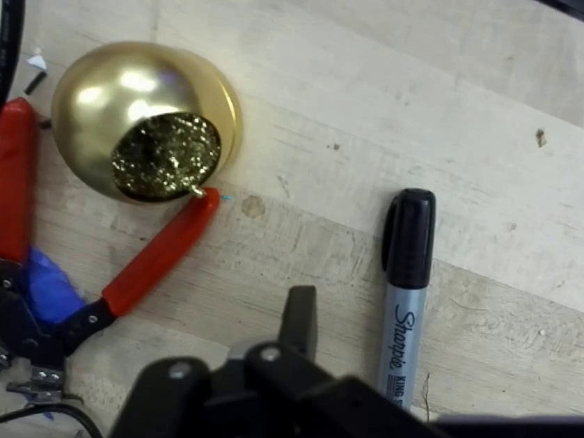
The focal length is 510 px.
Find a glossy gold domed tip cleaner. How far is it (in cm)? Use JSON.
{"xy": [144, 110], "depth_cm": 18.6}
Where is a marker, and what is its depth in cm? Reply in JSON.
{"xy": [407, 241], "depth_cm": 25.7}
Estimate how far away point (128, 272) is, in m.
0.27
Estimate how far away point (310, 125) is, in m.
0.26
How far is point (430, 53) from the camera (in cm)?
24.7
